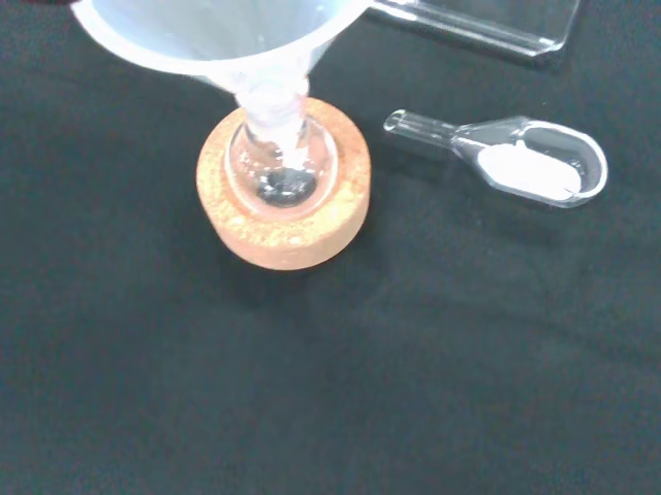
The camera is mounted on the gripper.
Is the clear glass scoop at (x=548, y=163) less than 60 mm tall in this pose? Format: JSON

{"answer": true}

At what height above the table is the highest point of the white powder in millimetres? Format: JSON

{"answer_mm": 15}

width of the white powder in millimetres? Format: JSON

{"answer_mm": 20}

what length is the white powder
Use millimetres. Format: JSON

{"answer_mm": 47}

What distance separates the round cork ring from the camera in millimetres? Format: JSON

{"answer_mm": 275}

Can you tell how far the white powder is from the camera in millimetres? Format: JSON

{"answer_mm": 303}

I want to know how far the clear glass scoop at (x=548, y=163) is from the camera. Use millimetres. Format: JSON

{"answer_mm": 303}

